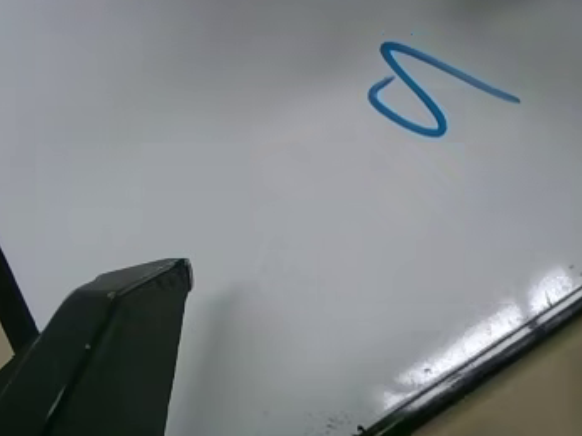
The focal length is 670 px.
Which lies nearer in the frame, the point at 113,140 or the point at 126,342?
the point at 126,342

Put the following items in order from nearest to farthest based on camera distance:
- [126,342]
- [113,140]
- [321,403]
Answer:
[126,342], [321,403], [113,140]

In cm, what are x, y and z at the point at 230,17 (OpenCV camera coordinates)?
(-1.4, -4.8, 15.9)

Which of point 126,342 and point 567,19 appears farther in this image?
point 567,19

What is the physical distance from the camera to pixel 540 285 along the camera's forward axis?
0.427 ft

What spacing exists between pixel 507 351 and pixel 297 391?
0.041 m

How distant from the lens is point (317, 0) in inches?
6.47

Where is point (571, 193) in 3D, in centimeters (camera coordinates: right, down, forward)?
(6.3, -0.6, 14.3)

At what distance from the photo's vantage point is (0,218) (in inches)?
5.25

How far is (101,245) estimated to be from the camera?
131 millimetres

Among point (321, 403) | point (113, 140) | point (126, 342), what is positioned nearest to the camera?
point (126, 342)

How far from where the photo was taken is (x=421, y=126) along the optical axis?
0.149 meters

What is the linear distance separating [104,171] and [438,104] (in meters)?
0.076

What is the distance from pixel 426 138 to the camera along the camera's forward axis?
14.8 centimetres

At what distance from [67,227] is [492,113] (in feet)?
0.318

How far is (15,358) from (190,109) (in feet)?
0.277

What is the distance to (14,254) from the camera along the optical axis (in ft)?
0.426

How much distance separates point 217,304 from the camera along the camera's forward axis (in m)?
0.126

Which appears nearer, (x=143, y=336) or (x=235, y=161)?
(x=143, y=336)

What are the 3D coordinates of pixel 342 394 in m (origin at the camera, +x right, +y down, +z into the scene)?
(0.009, 0.032, 0.118)

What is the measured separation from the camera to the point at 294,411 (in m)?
0.116

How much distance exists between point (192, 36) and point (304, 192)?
1.89 inches

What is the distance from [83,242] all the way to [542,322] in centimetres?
9.1
